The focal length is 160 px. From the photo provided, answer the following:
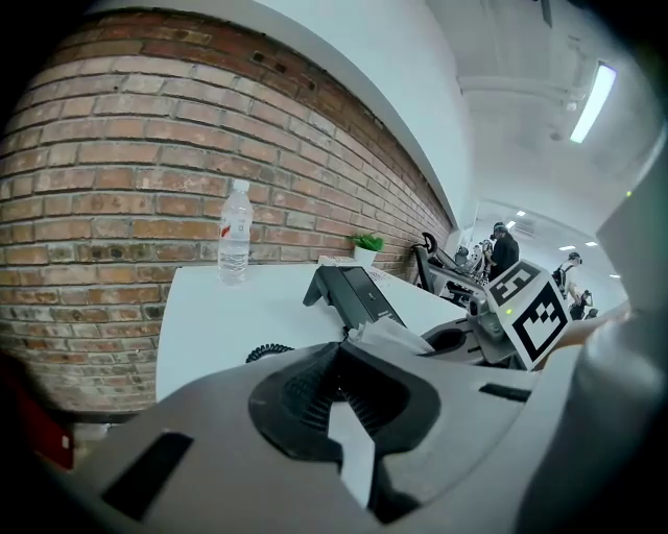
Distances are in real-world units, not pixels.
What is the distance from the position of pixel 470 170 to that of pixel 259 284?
213.5 centimetres

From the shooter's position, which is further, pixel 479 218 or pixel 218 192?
pixel 479 218

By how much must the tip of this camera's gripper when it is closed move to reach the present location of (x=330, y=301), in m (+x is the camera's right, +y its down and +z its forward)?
(-0.018, 0.006, 0.146)

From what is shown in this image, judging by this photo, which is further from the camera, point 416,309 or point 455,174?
point 455,174

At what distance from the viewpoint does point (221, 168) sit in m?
0.312

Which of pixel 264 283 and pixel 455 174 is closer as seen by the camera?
pixel 264 283

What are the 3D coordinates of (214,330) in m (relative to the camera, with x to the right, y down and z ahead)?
(-0.183, 0.097, 0.194)

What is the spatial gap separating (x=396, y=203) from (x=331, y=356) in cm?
99.9

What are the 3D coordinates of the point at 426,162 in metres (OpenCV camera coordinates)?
(0.535, -0.619, 0.762)

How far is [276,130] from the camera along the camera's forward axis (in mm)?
357

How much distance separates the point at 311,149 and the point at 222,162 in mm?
281

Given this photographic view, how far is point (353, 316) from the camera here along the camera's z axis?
23.0 cm

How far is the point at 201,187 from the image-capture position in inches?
11.71

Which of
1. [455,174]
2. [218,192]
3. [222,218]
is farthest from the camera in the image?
[455,174]

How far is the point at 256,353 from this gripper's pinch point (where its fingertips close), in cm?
13.7

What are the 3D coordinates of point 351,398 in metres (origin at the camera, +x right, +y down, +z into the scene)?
(0.010, 0.090, 0.088)

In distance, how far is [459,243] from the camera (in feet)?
8.148

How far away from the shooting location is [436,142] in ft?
2.307

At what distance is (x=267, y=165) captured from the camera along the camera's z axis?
1.269ft

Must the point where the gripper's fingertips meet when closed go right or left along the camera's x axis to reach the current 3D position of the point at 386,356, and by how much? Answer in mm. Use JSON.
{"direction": "right", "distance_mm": 22}

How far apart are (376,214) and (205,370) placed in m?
0.867

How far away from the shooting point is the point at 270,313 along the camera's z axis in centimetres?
27.8

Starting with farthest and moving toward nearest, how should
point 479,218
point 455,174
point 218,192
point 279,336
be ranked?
point 479,218, point 455,174, point 218,192, point 279,336

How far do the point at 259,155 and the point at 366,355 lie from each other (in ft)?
1.669

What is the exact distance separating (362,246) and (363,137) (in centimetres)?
49.2

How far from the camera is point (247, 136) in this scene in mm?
318

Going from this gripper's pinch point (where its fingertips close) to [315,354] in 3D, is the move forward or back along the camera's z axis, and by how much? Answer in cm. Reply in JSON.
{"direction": "back", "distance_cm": 2.1}
